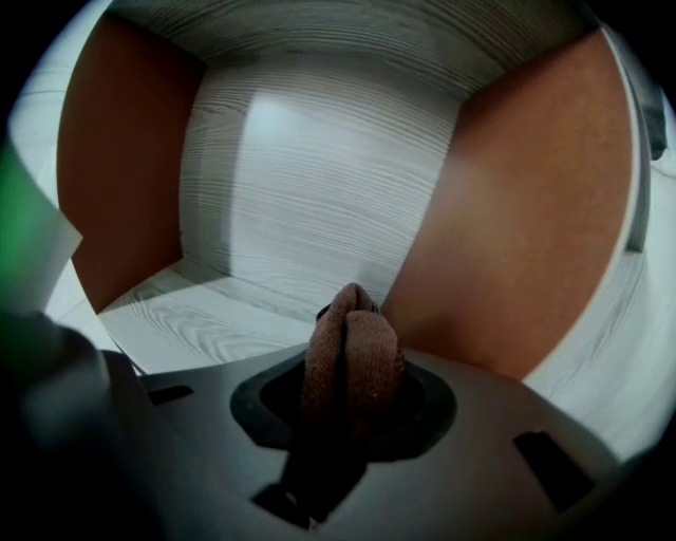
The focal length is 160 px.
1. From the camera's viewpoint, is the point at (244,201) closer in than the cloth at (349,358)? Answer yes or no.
no
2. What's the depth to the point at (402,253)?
146 millimeters
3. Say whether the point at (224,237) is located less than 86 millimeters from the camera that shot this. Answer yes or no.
no
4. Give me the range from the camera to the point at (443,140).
100 millimeters
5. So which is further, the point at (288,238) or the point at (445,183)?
the point at (288,238)
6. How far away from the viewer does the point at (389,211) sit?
132 millimeters
